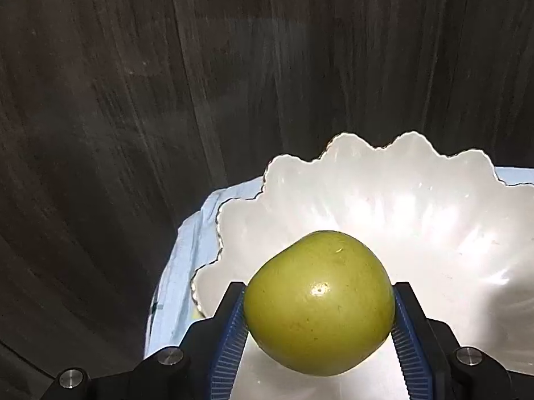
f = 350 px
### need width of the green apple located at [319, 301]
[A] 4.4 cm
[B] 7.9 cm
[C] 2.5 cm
A

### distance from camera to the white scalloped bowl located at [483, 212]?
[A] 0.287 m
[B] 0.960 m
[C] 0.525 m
A

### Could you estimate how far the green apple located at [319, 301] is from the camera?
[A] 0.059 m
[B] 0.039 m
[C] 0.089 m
C

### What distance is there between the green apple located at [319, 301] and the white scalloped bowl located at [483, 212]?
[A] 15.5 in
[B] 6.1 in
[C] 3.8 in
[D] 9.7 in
D

